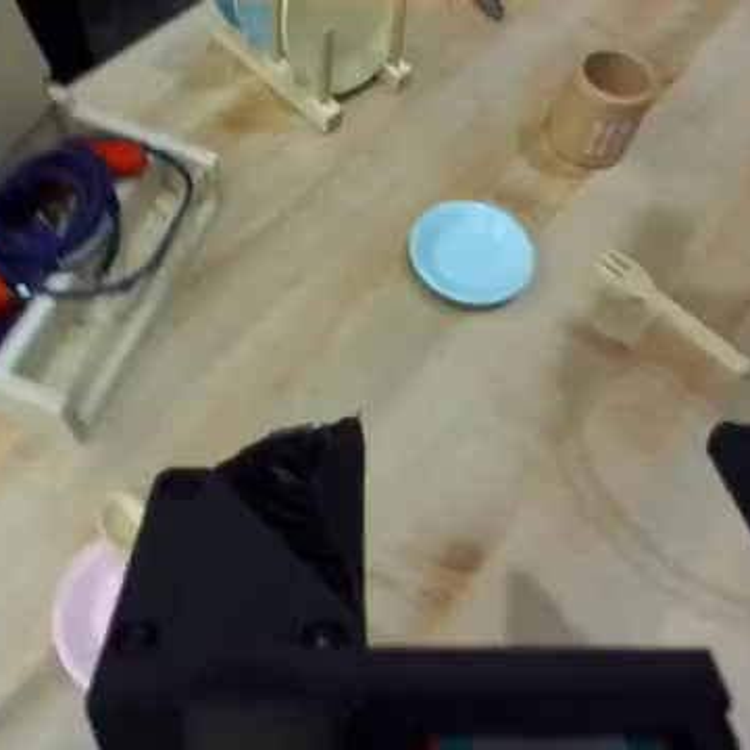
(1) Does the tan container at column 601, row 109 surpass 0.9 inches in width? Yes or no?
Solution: Yes
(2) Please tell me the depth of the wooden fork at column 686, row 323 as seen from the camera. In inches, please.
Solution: I'd say 18.9 inches.
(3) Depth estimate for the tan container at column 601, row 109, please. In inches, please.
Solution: That's 19.5 inches.
